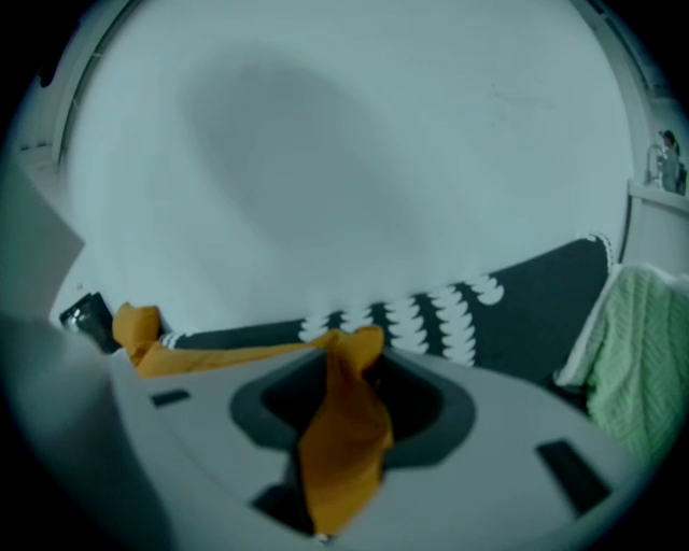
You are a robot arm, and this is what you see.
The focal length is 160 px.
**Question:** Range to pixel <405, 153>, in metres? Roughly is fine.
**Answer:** 0.16

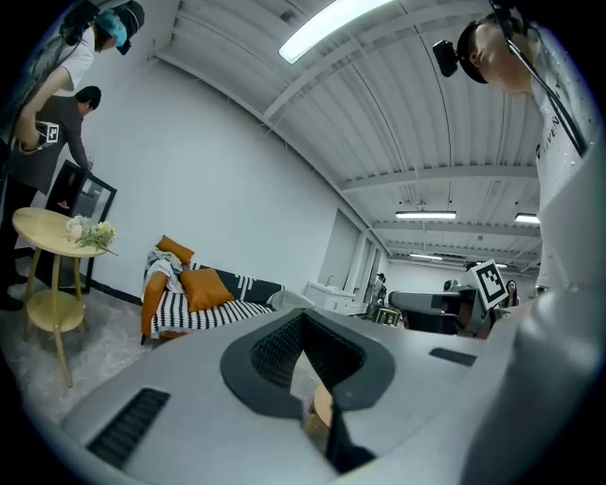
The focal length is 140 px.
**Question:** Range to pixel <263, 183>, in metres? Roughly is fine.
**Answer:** 1.85

